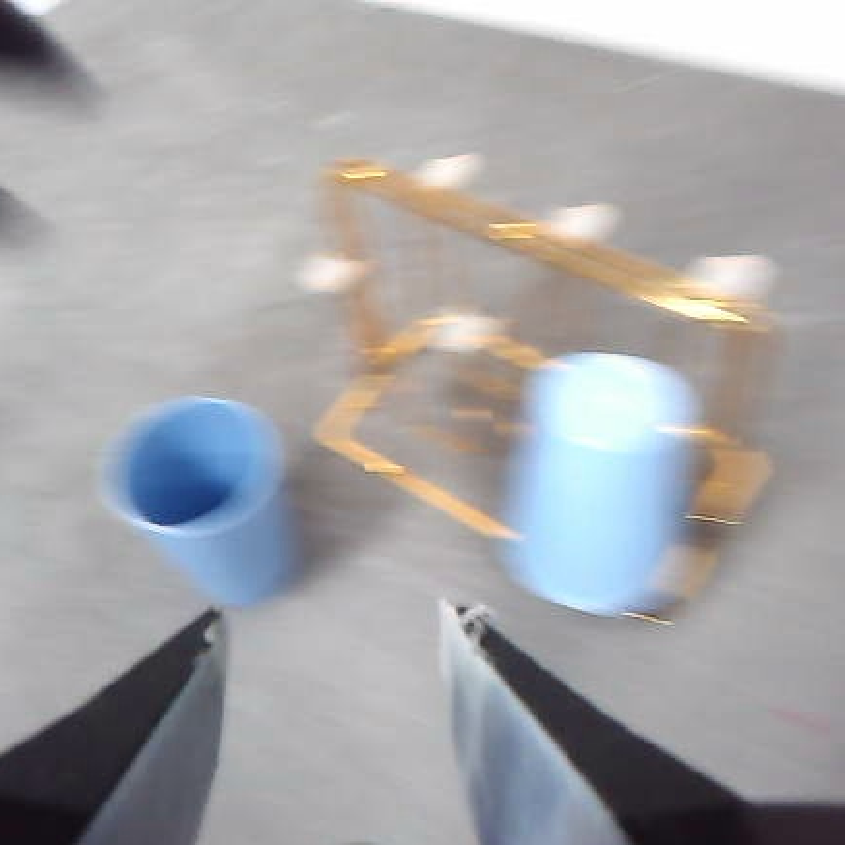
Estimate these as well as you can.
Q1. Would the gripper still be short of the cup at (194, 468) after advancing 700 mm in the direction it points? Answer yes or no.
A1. No

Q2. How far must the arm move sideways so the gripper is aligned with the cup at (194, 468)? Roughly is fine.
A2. Left by 85 mm

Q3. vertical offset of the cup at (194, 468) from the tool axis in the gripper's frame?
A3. Down by 105 mm

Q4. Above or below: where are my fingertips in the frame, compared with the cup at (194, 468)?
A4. Below

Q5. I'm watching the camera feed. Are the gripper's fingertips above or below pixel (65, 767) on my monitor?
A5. Above

